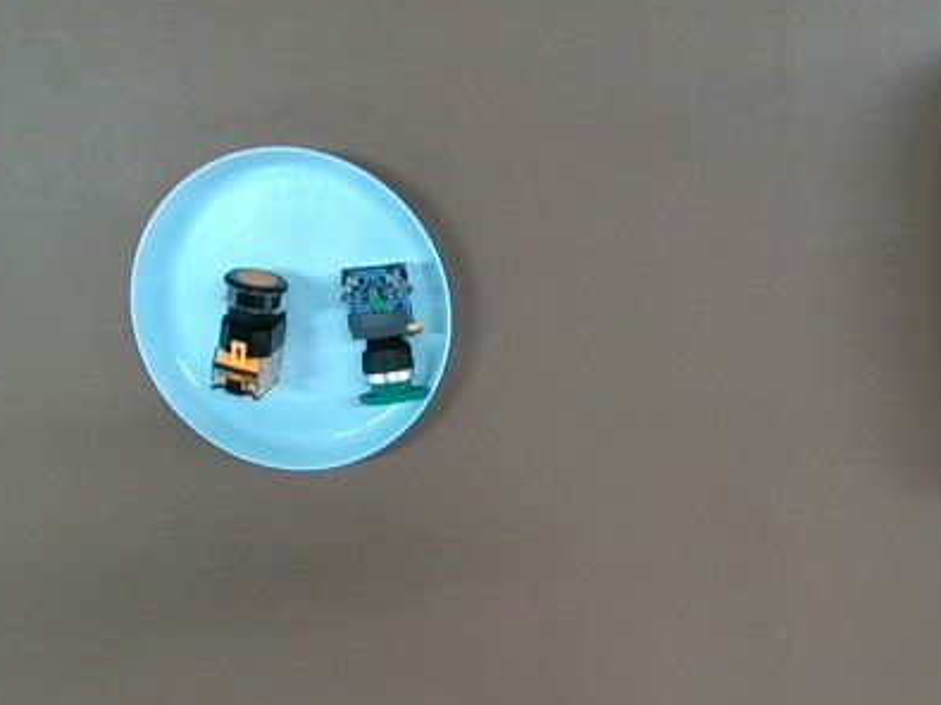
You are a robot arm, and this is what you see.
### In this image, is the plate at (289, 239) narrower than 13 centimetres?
Nope.

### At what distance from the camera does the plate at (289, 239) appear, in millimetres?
531 millimetres.

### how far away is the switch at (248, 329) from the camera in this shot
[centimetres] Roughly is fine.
51 centimetres.

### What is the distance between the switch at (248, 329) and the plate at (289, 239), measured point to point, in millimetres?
61 millimetres.

